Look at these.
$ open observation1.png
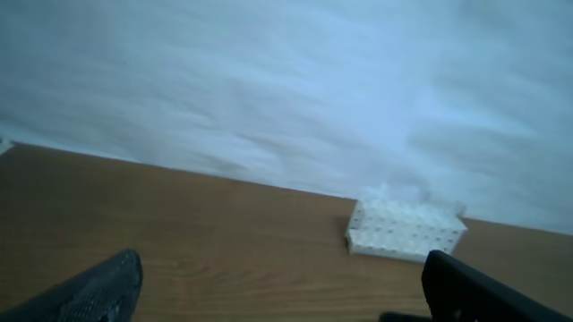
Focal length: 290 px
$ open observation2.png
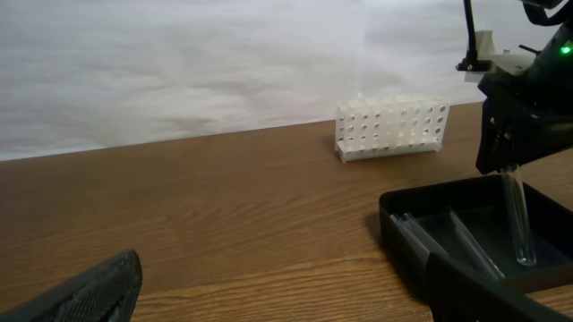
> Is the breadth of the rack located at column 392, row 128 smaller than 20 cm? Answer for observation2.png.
yes
